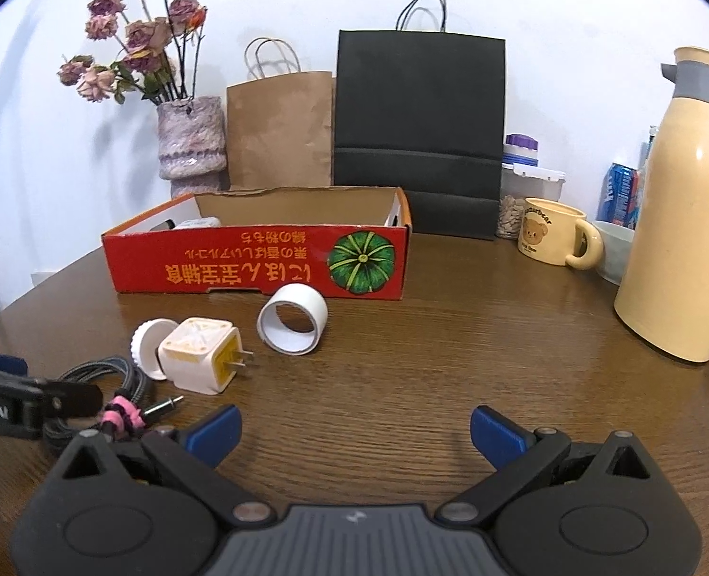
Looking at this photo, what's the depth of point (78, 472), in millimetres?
Close to 57 mm.
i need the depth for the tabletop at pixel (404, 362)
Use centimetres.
Roughly 24.2 cm.
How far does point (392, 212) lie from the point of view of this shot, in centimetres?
It's roughly 48.4 cm from the lens.
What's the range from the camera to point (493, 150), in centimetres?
The depth is 46.9 cm.
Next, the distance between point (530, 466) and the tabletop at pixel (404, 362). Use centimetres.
Best guess: 17.7 cm.
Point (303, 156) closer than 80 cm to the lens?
Yes
